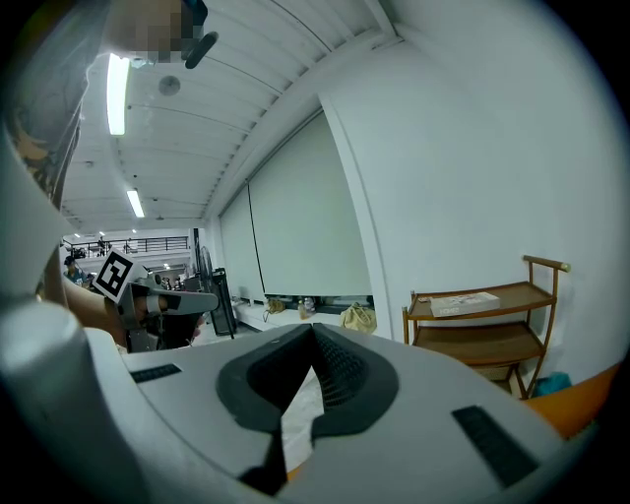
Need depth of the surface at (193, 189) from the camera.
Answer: 2630 millimeters
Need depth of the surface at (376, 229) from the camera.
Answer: 923 millimeters
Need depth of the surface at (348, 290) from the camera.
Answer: 1277 millimeters
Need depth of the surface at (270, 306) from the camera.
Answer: 2003 millimeters
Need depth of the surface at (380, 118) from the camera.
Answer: 792 millimeters
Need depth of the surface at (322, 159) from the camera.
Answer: 1340 millimeters
